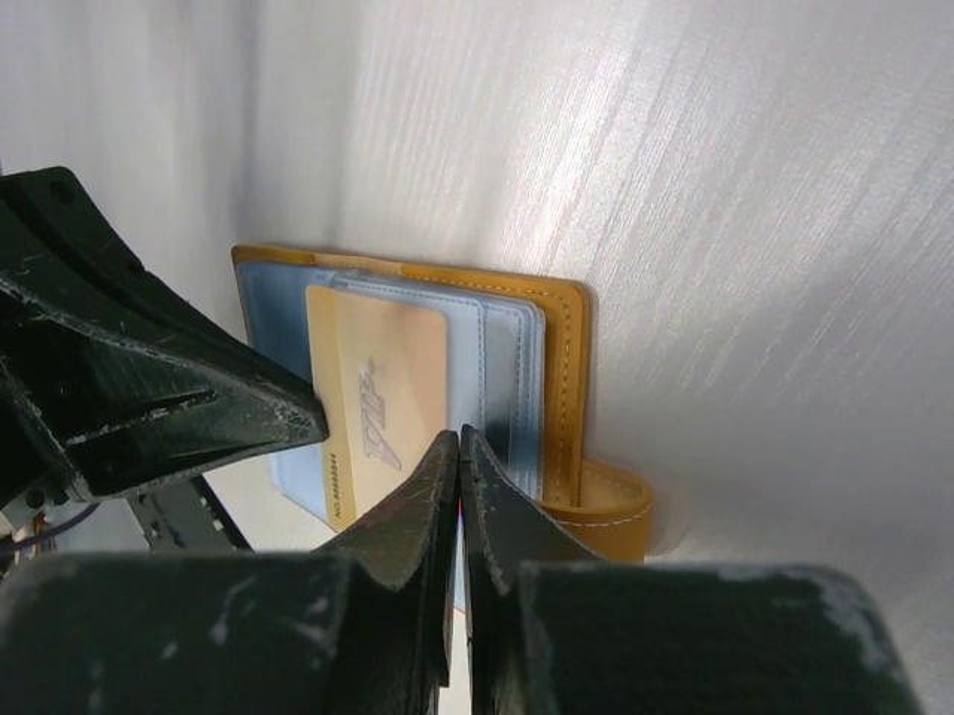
How far would the fingers have to move in a straight line to touch the yellow-orange credit card at (379, 350)? Use cm. 3.9 centimetres.
distance gripper fingertips→the card holder at (601, 502)? Use cm. 3.8 centimetres.
